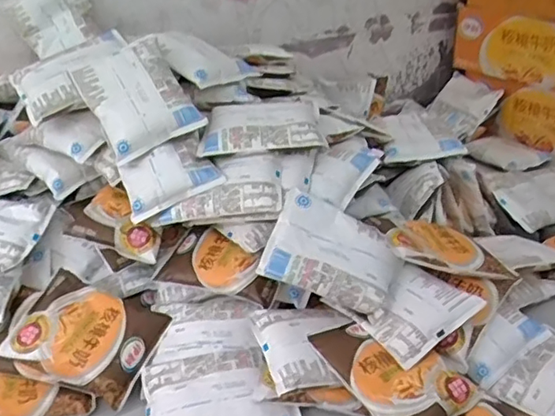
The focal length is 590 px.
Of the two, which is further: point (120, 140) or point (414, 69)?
point (414, 69)

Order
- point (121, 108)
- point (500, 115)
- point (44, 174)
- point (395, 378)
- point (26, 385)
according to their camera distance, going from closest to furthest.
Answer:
1. point (395, 378)
2. point (26, 385)
3. point (121, 108)
4. point (44, 174)
5. point (500, 115)

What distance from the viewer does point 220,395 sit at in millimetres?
497

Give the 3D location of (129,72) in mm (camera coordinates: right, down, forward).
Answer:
(-150, -138, 602)

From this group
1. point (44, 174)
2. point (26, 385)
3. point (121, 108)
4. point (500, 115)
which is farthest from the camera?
point (500, 115)

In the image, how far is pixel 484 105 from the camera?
3.107 ft

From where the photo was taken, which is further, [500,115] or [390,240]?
[500,115]

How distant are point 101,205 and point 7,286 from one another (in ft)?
0.39

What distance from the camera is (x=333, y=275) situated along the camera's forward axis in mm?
521

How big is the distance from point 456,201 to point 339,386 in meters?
0.30

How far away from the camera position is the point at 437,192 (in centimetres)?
67.0

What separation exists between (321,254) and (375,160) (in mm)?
133

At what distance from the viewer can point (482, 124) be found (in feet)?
3.13

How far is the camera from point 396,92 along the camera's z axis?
3.414 ft

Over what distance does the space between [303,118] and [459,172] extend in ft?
0.69

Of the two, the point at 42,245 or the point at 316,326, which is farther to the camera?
the point at 42,245

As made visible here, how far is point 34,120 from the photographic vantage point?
1.981 feet

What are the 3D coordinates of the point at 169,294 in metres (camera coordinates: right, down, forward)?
(-0.109, 0.087, 0.597)

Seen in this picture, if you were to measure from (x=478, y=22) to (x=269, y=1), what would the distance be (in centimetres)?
35.4

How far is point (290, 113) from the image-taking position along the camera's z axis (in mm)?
617

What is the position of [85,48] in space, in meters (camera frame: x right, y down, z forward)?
(-0.209, -0.174, 0.646)

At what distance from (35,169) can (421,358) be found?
0.45 meters

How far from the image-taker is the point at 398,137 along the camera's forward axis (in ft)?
2.35
